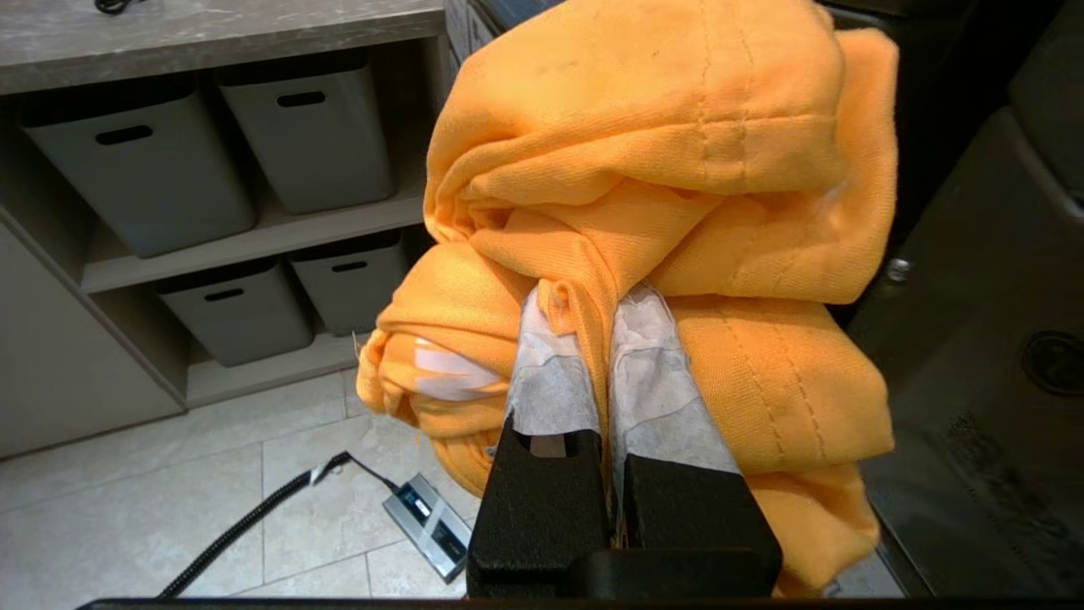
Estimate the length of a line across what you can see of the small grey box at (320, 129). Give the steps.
Actual size ≈ 23.5 cm
Edge pixels: (249, 144), (379, 117)
Size in the image = √((379 − 249)² + (144 − 117)²) = 133 px
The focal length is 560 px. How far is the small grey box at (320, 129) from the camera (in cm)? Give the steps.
Depth = focal length × actual size ÷ size in the image = 560 × 23.5 ÷ 133 = 98.9 cm
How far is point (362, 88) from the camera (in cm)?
99.8
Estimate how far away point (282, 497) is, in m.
1.219
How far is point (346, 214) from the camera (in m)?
1.169
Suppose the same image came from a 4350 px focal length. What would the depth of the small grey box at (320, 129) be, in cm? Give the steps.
Depth = focal length × actual size ÷ size in the image = 4350 × 23.5 ÷ 133 = 768.6 cm
